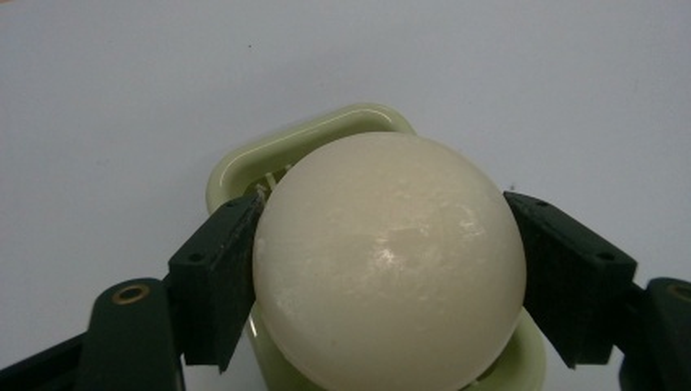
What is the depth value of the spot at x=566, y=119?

7.1 in

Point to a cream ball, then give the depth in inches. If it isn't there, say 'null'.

x=388, y=264, 2.8 in

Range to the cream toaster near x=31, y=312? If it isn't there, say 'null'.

null

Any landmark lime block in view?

no

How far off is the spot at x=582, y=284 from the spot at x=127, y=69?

8.9 in

